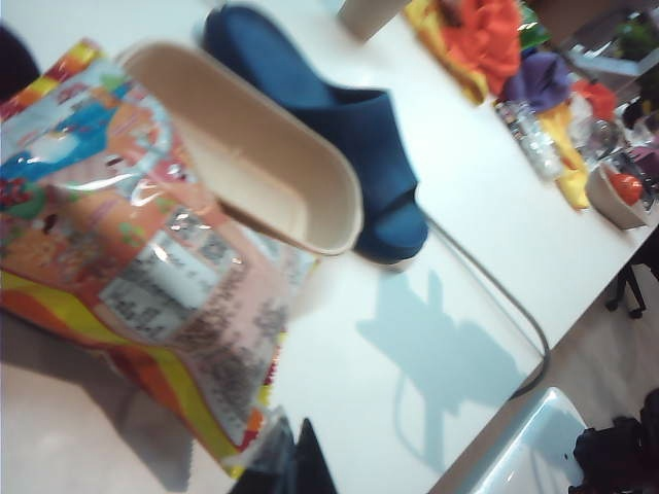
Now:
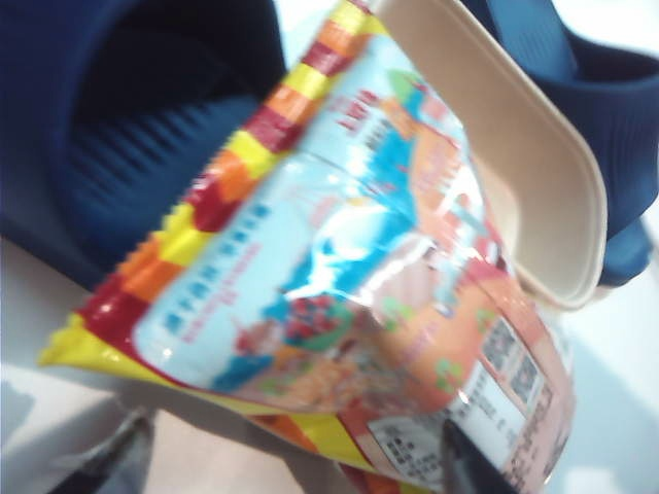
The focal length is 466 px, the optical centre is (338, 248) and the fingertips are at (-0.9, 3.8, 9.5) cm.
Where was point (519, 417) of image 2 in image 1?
[211, 273]
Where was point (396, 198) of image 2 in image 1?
[91, 134]
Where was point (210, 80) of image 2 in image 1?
out of view
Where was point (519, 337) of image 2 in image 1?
[202, 220]
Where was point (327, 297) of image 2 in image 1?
[21, 179]
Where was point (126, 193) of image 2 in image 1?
out of view
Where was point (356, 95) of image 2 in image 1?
[71, 85]
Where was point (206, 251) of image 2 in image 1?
out of view
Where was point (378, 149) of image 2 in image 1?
[80, 110]
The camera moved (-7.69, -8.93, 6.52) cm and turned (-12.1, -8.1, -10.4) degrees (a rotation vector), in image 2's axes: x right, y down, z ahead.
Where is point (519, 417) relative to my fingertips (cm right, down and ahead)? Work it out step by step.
Same point in image 1: (211, 273)
Lens distortion: small
With the camera's turn undone = (211, 273) rotated by (12.1, 8.1, 10.4) degrees = (285, 158)
Disparity in y = 158 - 417 = -259 px
Pixels from centre = 158 - 248 = -90 px
Depth = (focal length × move down - pixels from centre × move ahead) / disparity = (466 × (-8.93) - (-90) × 6.52) / (-259) = (-4161.38 - (-586.8)) / (-259) = -3574.58 / (-259) = 13.8 cm
Right of the camera = (x - centre x) × depth / focal length = (519 - 338) × 13.8 / 466 = 5.4 cm
Down from the camera = (y - centre y) × depth / focal length = (417 - 248) × 13.8 / 466 = 5.0 cm
Offset = (right, down, depth) - fingertips = (5.4, 5.0, 13.8) - (-0.9, 3.8, 9.5) = (6.3, 1.2, 4.3) cm
Between the fingers? no
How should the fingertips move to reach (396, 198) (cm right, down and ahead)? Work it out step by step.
Same point in image 1: (91, 134)
Lens distortion: small
With the camera's turn undone = (91, 134) rotated by (12.1, 8.1, 10.4) degrees = (186, -6)
Disparity in x = 186 - 396 = -210 px
Pixels from centre = 186 - 338 = -152 px
Depth = (focal length × move right - pixels from centre × move ahead) / disparity = (466 × (-7.69) - (-152) × 6.52) / (-210) = (-3583.54 - (-991.04)) / (-210) = -2592.5 / (-210) = 12.3 cm
Right of the camera = (x - centre x) × depth / focal length = (396 - 338) × 12.3 / 466 = 1.5 cm
Down from the camera = (y - centre y) × depth / focal length = (198 - 248) × 12.3 / 466 = -1.3 cm
Offset = (right, down, depth) - fingertips = (1.5, -1.3, 12.3) - (-0.9, 3.8, 9.5) = (2.4, -5.1, 2.8) cm
Between the fingers? no
